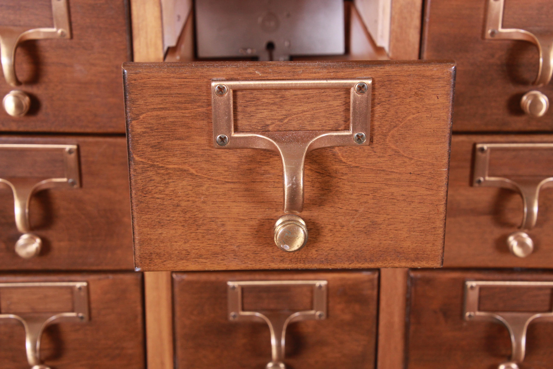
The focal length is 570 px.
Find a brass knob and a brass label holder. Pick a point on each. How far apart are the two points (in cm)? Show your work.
Brass knob: pixel (290, 233), depth ≈ 27.9 cm
Brass label holder: pixel (291, 139), depth ≈ 27.4 cm
Gap across the image ≈ 4.6 cm
Depth gap = 27.9 − 27.4 = 0.5 cm
Total distance = √(gap across the image² + depth gap²) = √(4.6² + 0.5²) = 4.6 cm
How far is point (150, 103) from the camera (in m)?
0.271
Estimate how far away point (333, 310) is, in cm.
36.8
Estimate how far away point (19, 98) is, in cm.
33.2
